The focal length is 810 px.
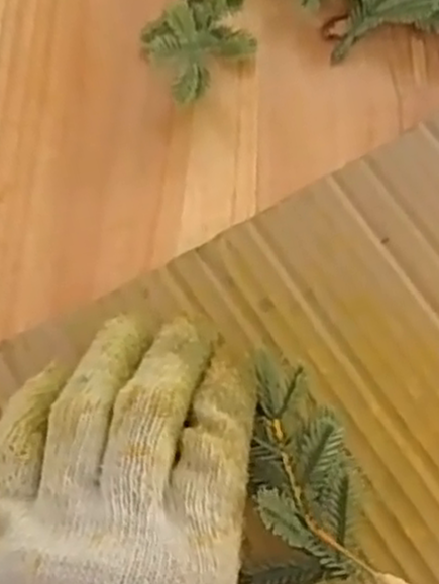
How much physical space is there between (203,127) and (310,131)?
0.144 feet

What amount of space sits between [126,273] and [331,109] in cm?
11.3

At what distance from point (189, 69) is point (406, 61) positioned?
0.328 feet

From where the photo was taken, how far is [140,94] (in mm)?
343

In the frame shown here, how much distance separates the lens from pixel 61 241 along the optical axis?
31.3cm

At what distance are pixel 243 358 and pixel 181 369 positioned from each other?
1.01 inches

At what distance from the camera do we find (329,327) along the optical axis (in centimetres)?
28.8

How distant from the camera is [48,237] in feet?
1.029

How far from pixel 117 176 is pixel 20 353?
3.35 inches

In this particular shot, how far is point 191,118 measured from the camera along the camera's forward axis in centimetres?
33.7

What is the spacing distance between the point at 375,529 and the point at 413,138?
0.154 meters

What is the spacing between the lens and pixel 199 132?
33.5 centimetres

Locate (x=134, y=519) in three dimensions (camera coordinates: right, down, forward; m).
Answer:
(-0.024, 0.064, 0.222)

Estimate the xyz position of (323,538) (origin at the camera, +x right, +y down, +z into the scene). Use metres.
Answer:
(0.033, 0.078, 0.247)

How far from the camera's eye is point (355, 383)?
279 millimetres

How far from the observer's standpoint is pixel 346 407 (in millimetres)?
276

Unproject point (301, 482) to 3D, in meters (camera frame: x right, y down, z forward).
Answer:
(0.027, 0.062, 0.256)

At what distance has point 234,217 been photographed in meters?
0.317
